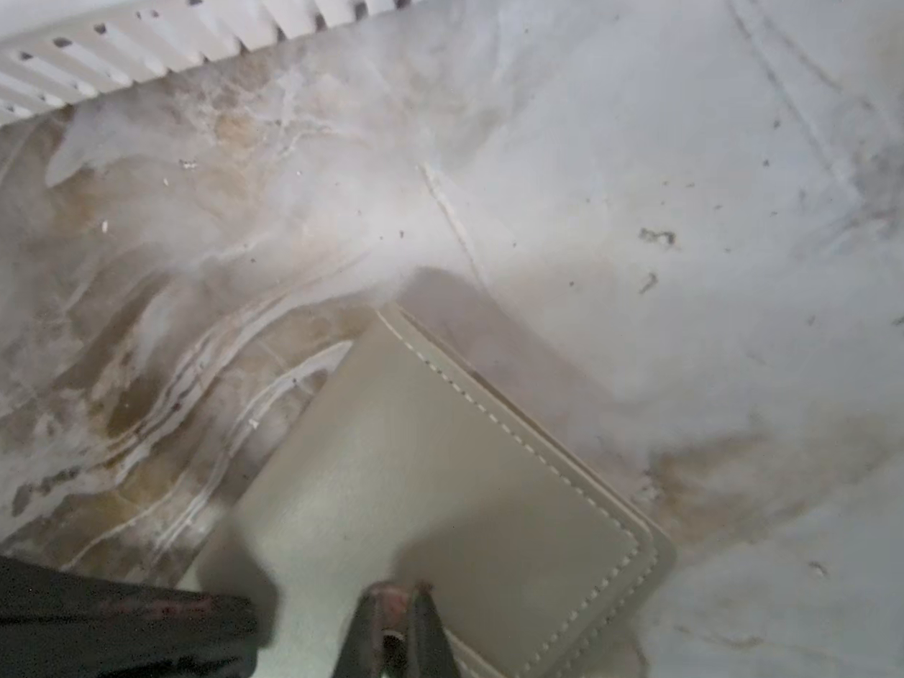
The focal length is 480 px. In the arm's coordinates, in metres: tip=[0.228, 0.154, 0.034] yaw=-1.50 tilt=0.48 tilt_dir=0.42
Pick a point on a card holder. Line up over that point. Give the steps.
Card holder: at (448, 500)
Where the gripper would land: (415, 568)
Error right in the picture ≈ 0.010 m
Error up in the picture ≈ 0.021 m
Picture right, in the arm's axes = (cos(yaw), sin(yaw)) = (cos(-1.50), sin(-1.50)) = (0.071, -0.997)
Picture up, in the arm's axes = (-sin(yaw), cos(yaw)) = (0.997, 0.071)
Move = error right × picture right + error up × picture up = 0.010 × (0.071, -0.997) + 0.021 × (0.997, 0.071) = (0.022, -0.008) m
Goal = tip + move = (0.228, 0.154) + (0.022, -0.008) = (0.250, 0.146) m
Distance to move = √(0.022² + (-0.008)²) = 0.023 m
Lined up before the move (within 0.02 m)? 0.023 ≥ 0.02, so no
